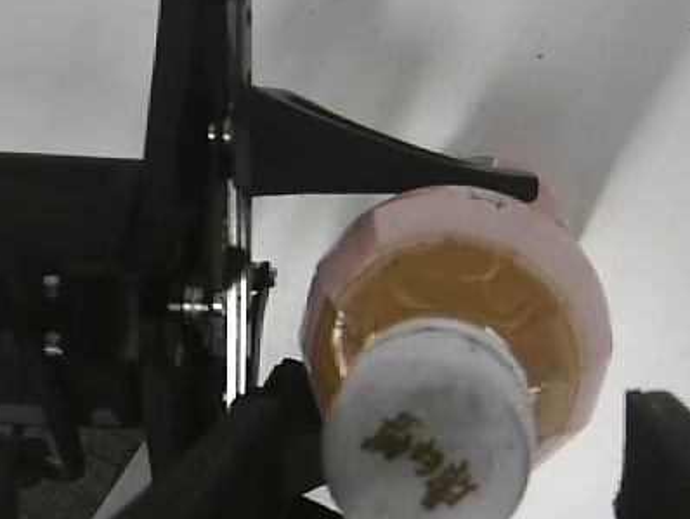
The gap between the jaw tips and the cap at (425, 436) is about 1.2cm.
